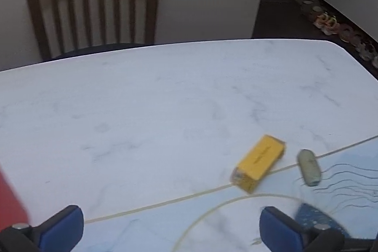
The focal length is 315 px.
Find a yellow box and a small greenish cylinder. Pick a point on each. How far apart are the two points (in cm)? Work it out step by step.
Yellow box: pixel (258, 161), depth ≈ 35.4 cm
Small greenish cylinder: pixel (309, 167), depth ≈ 37.1 cm
Offset across the image ≈ 7.5 cm
Depth offset = 37.1 - 35.4 = 1.7 cm
Distance = sqrt(offset across the image^2 + depth offset^2) = sqrt(7.5^2 + 1.7^2) = 7.7 cm
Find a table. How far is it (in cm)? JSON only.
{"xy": [138, 103], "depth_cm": 44.7}
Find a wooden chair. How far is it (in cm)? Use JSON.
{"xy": [92, 6], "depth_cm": 100.3}
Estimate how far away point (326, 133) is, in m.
0.437
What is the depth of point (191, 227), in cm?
32.8
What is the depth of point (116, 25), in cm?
105.1
